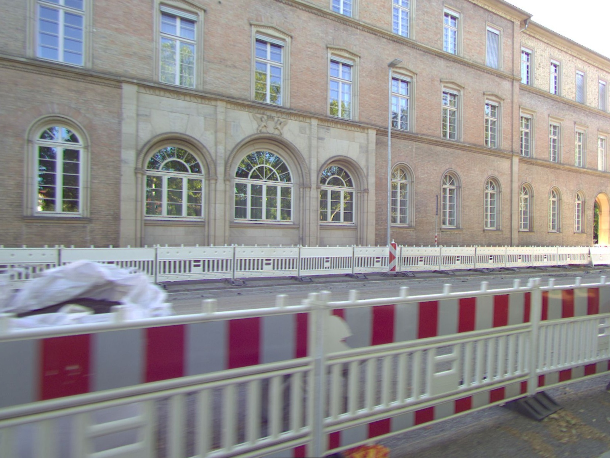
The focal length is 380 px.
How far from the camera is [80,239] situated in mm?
11275

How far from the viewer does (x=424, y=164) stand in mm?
17811

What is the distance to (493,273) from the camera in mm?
15773

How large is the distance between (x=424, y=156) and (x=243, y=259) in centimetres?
993

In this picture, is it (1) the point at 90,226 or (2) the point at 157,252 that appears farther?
(1) the point at 90,226

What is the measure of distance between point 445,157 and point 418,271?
7.04 meters

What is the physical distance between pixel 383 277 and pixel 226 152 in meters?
6.97

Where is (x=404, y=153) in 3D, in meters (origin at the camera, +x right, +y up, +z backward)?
(4.62, 3.36, -17.23)

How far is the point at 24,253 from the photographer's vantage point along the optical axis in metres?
8.97

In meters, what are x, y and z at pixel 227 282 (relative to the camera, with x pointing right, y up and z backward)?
(-2.21, -1.46, -10.76)

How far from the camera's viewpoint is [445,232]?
18.5 m

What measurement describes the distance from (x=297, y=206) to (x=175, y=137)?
5076mm

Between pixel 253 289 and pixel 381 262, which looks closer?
pixel 253 289

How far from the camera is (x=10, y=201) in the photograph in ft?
34.5

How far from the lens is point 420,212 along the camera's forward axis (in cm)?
1776

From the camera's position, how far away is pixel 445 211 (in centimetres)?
1900

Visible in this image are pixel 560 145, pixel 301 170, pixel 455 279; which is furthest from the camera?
pixel 560 145

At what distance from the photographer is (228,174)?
13705mm

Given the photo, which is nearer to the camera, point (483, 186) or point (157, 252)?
point (157, 252)

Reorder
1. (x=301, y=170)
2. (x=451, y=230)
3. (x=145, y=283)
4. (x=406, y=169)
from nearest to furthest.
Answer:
(x=145, y=283), (x=301, y=170), (x=406, y=169), (x=451, y=230)

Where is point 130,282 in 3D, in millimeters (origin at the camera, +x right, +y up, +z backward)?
(-4761, -1400, -10396)

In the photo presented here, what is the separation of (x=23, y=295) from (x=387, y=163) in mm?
13513

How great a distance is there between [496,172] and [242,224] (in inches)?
575
